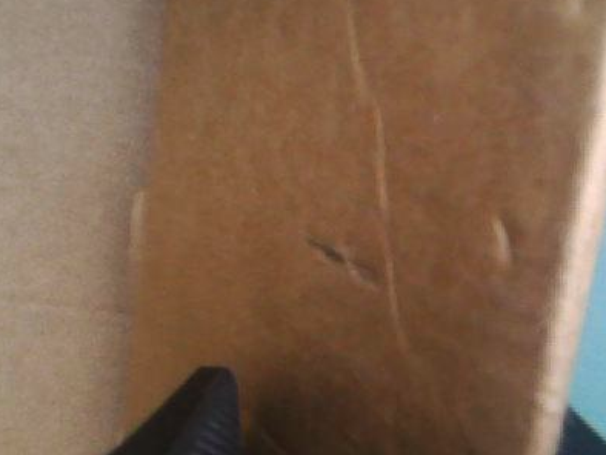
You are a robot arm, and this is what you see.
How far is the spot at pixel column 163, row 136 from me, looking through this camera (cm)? 16.1 centimeters.
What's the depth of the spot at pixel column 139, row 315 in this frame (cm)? 17.4 centimeters.
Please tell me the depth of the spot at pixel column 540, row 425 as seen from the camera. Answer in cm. 8.3 centimeters.
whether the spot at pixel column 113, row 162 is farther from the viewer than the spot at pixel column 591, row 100 Yes.
